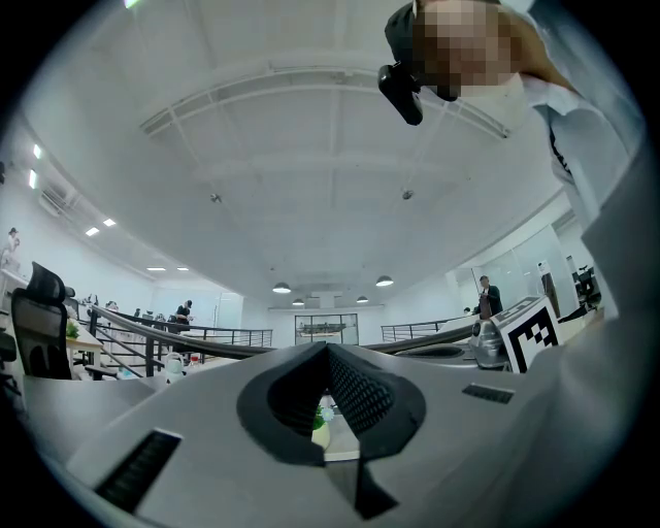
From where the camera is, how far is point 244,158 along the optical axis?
2.12 metres

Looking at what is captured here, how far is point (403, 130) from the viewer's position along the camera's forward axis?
1.80 m

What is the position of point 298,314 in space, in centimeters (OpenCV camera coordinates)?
(-143.8, 226.0, 674.5)

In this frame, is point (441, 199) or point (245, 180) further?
point (441, 199)

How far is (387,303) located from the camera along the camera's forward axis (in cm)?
678.9

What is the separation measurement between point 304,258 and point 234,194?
3.01m

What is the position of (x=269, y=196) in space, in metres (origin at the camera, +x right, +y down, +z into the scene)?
(-1.261, -1.399, 2.967)

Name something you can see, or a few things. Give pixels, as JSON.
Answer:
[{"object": "pot", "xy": [321, 438]}]

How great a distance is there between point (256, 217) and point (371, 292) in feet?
18.63

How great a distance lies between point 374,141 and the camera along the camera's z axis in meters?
2.02

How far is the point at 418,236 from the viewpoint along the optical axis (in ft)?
14.08

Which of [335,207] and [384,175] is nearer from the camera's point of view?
[384,175]

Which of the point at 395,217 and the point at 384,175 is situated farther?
the point at 395,217

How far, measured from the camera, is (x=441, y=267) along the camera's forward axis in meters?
3.68

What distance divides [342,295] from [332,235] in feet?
11.49

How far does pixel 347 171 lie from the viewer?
100.06 inches

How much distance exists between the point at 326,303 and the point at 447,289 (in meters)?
4.60

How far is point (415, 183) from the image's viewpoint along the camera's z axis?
2.71 meters
